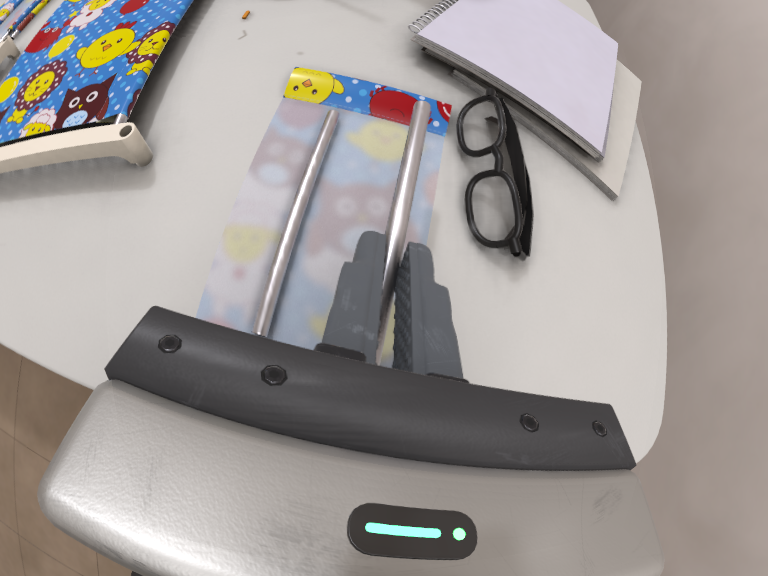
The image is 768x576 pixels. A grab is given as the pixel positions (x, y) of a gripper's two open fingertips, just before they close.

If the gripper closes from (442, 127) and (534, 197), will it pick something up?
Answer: Yes

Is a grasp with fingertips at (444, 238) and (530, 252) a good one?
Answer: No

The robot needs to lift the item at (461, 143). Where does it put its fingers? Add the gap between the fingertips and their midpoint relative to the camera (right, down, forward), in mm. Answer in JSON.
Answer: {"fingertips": [[447, 163], [535, 183]], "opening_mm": 74, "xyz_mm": [81, -85, 244]}

